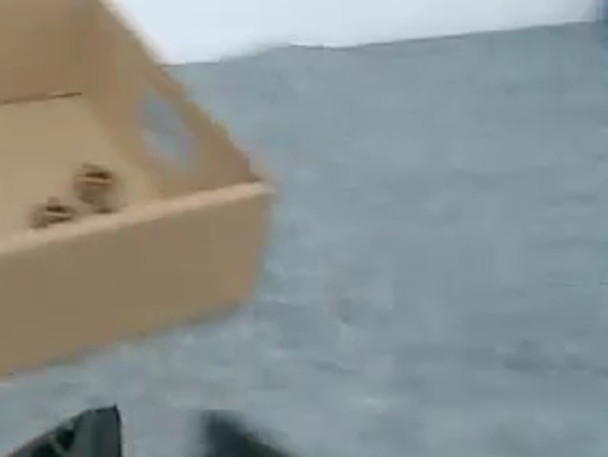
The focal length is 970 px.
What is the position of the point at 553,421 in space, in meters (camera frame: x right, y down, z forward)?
(0.102, 0.080, 0.416)

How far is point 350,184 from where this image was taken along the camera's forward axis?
20.42 inches

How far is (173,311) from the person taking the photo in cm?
40.3

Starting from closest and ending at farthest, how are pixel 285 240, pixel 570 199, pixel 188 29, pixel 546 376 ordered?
pixel 546 376 < pixel 285 240 < pixel 570 199 < pixel 188 29

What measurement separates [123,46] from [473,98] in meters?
0.24

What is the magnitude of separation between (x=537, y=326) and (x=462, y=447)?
8.9 cm

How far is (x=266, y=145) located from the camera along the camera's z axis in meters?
0.53

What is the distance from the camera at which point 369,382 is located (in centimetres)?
41.1

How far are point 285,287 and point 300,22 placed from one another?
9.45 inches

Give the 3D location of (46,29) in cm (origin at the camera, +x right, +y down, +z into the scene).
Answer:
(-13.3, -10.4, 49.9)

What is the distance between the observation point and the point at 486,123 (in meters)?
0.59

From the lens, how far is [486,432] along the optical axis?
404mm

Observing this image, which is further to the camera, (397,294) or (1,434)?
(397,294)

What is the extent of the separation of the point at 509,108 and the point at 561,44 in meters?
0.11

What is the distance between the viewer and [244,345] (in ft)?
1.35

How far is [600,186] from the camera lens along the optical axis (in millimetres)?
564

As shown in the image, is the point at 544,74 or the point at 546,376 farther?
the point at 544,74

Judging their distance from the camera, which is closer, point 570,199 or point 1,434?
point 1,434

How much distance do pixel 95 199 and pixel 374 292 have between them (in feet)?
0.45

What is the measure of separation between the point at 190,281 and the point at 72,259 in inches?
2.38

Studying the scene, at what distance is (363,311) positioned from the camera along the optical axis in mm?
445

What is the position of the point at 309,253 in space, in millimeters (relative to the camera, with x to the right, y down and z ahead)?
(2, 12, 468)

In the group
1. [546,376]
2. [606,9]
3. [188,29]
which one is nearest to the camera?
[546,376]
